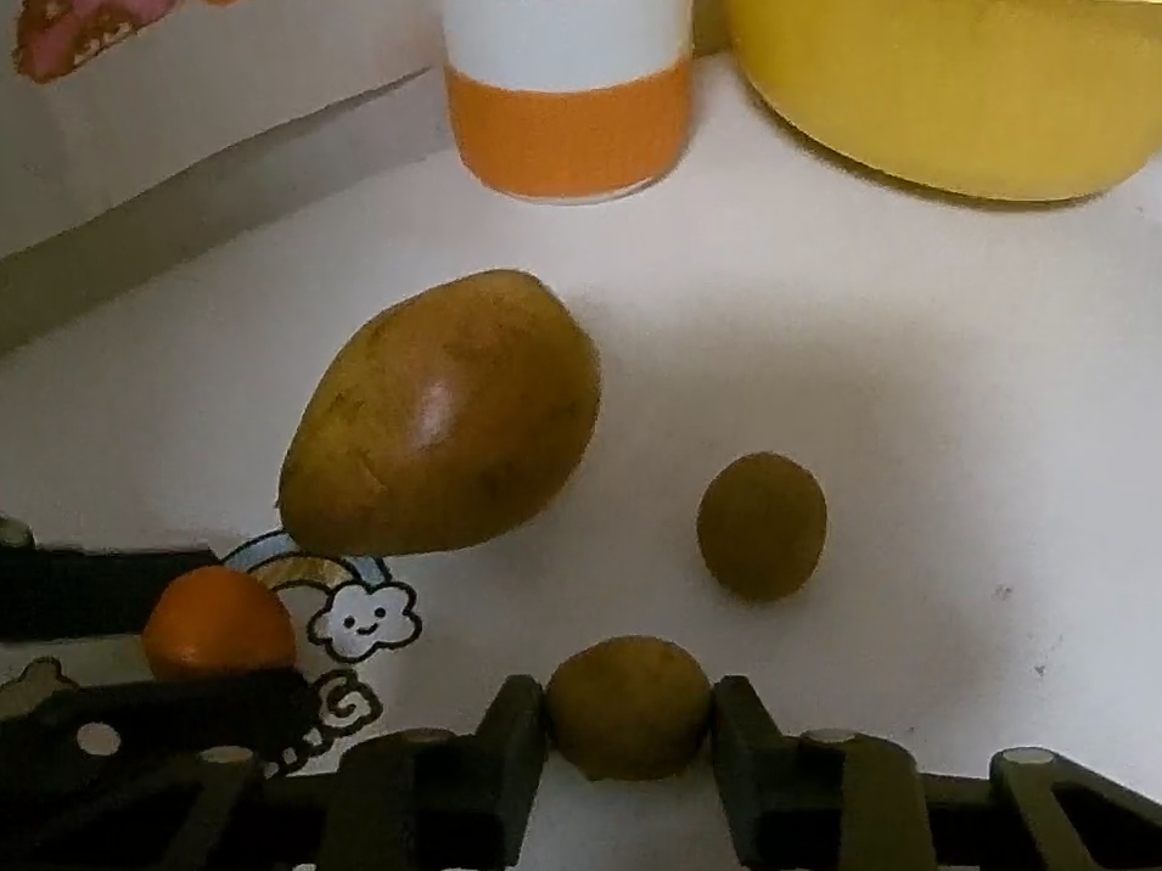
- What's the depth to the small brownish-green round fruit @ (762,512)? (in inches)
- Around 7 inches.
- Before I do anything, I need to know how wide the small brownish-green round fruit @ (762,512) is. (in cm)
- I'd say 3 centimeters.
